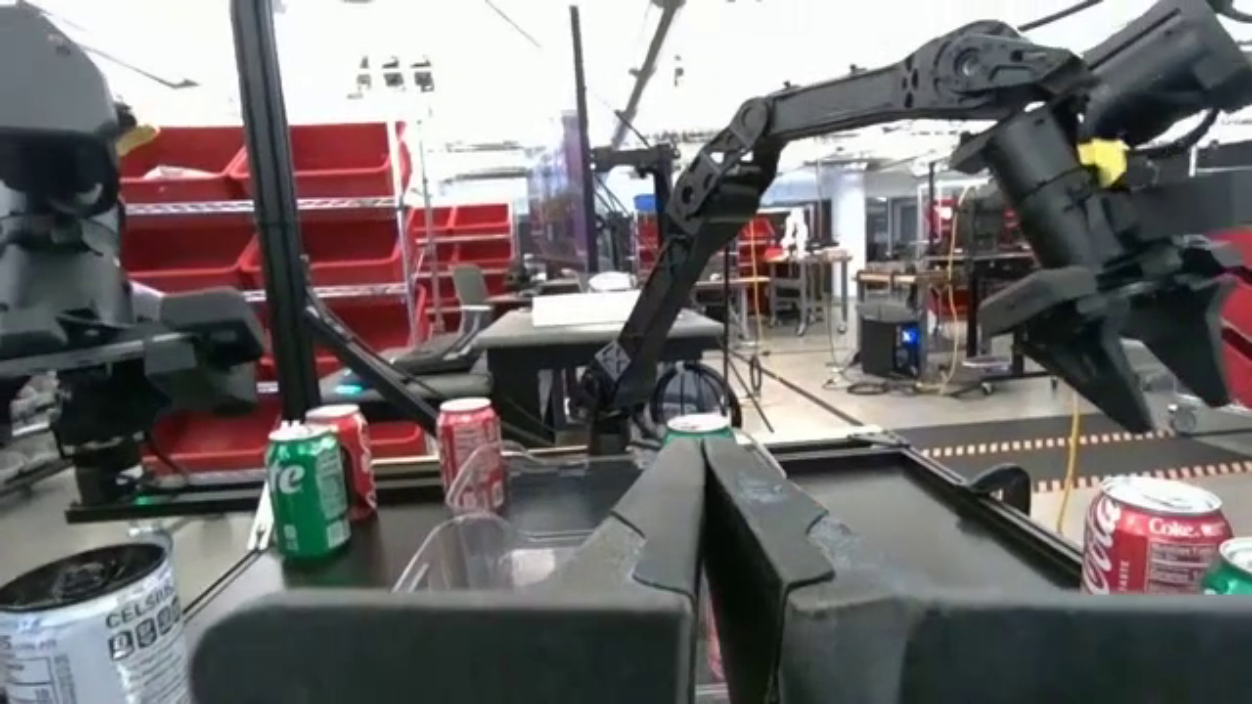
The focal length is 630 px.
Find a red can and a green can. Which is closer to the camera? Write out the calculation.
Red can: at (341, 417), depth: about 68.3 cm
Green can: at (302, 456), depth: about 60.6 cm
Compare the depths: 60.6 < 68.3
Closer: green can
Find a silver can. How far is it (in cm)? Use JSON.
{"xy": [92, 646], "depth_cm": 24.4}
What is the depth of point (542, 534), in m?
0.631
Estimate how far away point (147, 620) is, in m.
0.259
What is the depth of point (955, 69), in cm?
43.2
